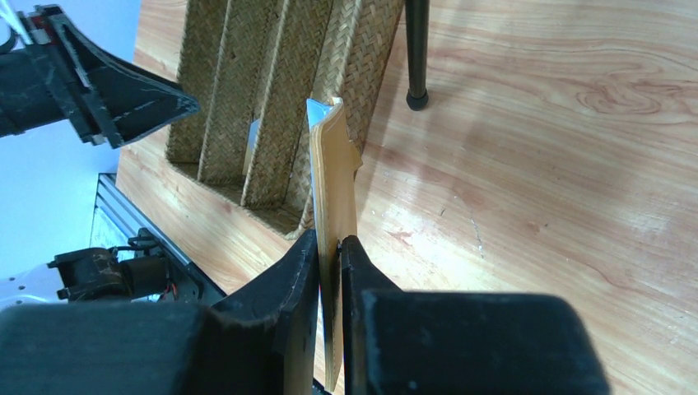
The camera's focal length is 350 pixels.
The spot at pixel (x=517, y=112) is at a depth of 10.5 inches.
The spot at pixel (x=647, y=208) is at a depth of 8.9 inches.
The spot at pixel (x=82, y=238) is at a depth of 30.0 inches.
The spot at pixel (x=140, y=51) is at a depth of 23.9 inches.
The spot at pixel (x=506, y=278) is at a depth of 10.9 inches.
